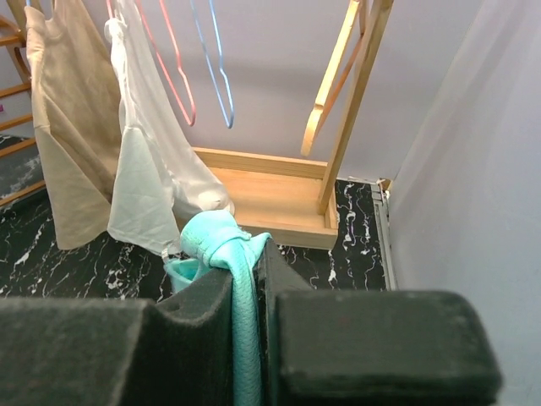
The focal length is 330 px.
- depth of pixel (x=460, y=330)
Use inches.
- Approx. 1.3 inches.
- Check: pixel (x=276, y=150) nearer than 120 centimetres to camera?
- Yes.
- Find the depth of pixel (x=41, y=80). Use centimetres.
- Approx. 40.7 centimetres.
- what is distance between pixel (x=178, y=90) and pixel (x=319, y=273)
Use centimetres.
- Approx. 53.2 centimetres.
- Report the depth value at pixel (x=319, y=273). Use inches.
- Approx. 26.7 inches.
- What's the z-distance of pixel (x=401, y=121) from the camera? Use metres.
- Approx. 0.771 metres.
